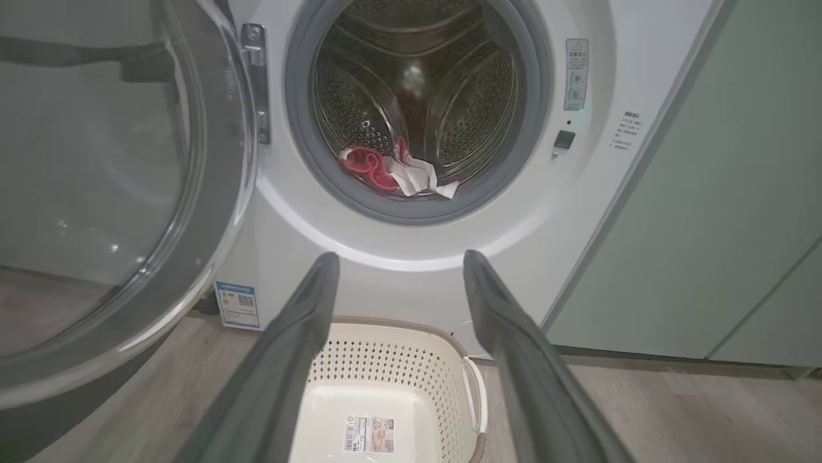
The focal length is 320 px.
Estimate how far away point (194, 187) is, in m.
0.32
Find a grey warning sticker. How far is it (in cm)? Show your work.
Pixel: (575, 44)
Opposite edges: (575, 109), (577, 39)
Apparent size = sqrt((577 - 575)**2 + (109 - 39)**2) = 70 px
True size ~ 8.1 cm
Depth = focal length * true size / apparent size = 320 * 8.1 / 70 = 37.0 cm
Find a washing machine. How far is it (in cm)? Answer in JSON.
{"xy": [523, 87], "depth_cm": 40.6}
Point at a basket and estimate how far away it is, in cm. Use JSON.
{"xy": [395, 402], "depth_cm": 58.9}
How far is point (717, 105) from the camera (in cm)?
40.2
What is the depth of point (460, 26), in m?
0.40
